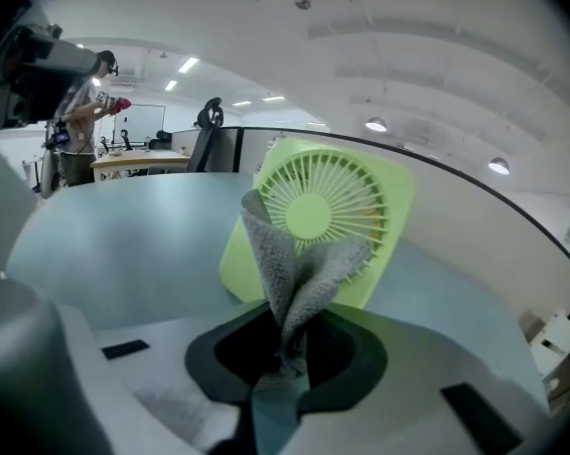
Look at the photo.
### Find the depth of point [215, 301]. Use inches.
5.6

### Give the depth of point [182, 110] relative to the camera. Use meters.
3.895

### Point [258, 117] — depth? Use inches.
221.2

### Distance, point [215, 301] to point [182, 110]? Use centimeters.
661.8

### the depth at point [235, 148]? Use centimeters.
77.0

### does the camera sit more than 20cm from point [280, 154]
No

